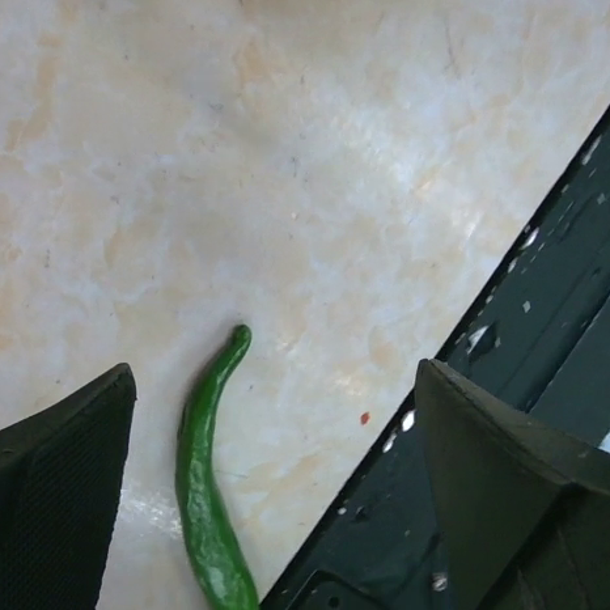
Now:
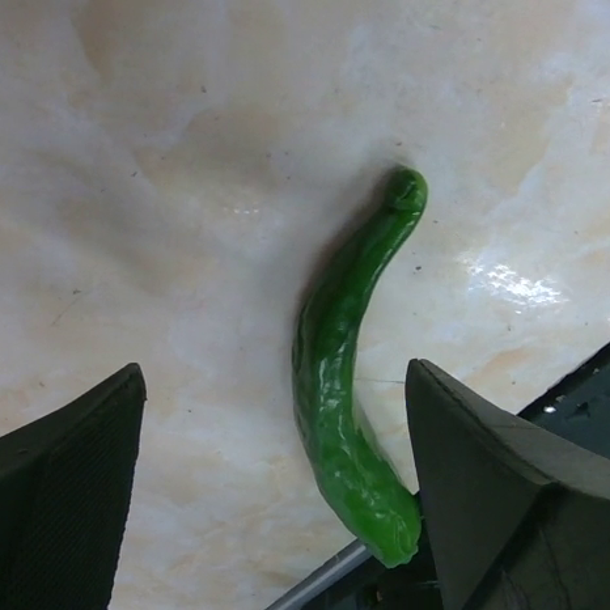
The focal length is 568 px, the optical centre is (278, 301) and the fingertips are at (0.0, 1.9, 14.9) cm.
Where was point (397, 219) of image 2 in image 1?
[236, 345]
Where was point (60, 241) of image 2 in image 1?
[61, 347]
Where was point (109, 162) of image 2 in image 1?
[100, 306]
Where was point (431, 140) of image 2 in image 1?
[254, 313]
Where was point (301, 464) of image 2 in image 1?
[174, 555]
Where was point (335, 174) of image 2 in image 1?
[208, 327]
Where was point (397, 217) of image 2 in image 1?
[236, 344]
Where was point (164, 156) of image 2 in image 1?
[128, 306]
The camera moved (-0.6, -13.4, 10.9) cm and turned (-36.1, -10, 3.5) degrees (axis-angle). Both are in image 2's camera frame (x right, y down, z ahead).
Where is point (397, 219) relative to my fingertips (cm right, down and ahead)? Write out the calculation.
Match in image 1: (236, 345)
Lens distortion: small
Without the rotation = (236, 345) rotated by (36.1, 10, -3.5) degrees = (331, -51)
Shift in y = -51 - 219 = -270 px
Pixels from centre = -51 - 301 = -352 px
Depth = (focal length * move down - pixels from centre * move ahead) / shift = (568 * (-13.4) - (-352) * 10.9) / (-270) = (-7611.2 - (-3836.8)) / (-270) = -3774.4 / (-270) = 14.0 cm
Right of the camera = (x - centre x) * depth / focal length = (397 - 278) * 14.0 / 568 = 2.9 cm
Down from the camera = (y - centre y) * depth / focal length = (219 - 301) * 14.0 / 568 = -2.0 cm
From the fingertips = (right, down, depth) - fingertips = (2.9, -2.0, 14.0) - (0.0, 1.9, 14.9) = (2.9, -3.9, -0.9) cm
Between the fingers? no
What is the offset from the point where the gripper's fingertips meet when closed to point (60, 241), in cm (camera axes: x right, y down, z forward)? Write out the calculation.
Match in image 1: (61, 347)
Lens distortion: small
Without the rotation = (61, 347) rotated by (36.1, 10, -3.5) degrees = (139, -26)
Shift in y = -26 - 241 = -267 px
Pixels from centre = -26 - 301 = -327 px
Depth = (focal length * move down - pixels from centre * move ahead) / shift = (568 * (-13.4) - (-327) * 10.9) / (-267) = (-7611.2 - (-3564.3)) / (-267) = -4046.9 / (-267) = 15.2 cm
Right of the camera = (x - centre x) * depth / focal length = (60 - 278) * 15.2 / 568 = -5.8 cm
Down from the camera = (y - centre y) * depth / focal length = (241 - 301) * 15.2 / 568 = -1.6 cm
From the fingertips = (right, down, depth) - fingertips = (-5.8, -1.6, 15.2) - (0.0, 1.9, 14.9) = (-5.8, -3.5, 0.3) cm
Between the fingers? no
